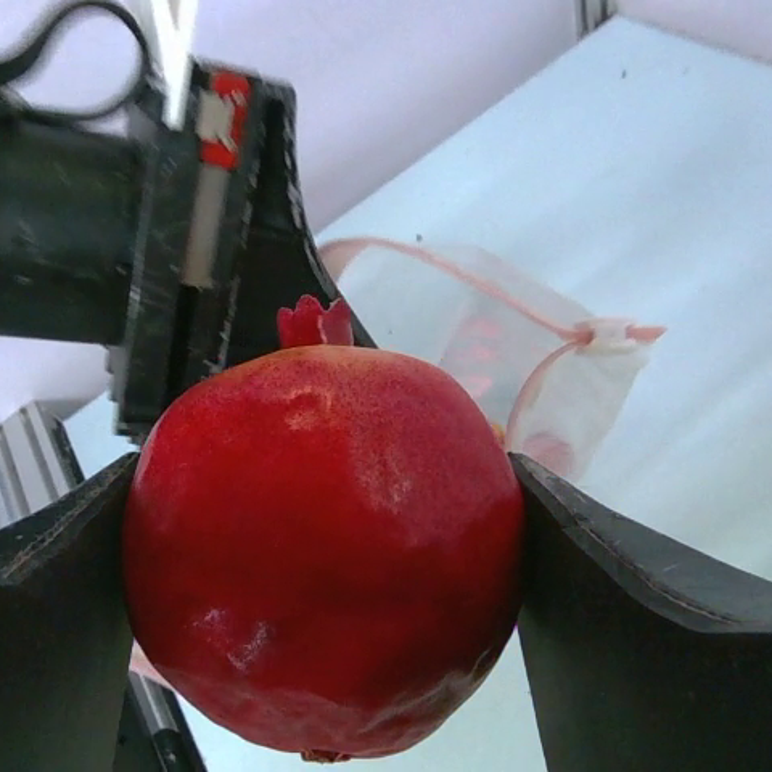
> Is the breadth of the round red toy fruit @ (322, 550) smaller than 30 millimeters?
Nope.
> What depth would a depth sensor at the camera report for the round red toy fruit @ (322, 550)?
Around 101 millimeters.
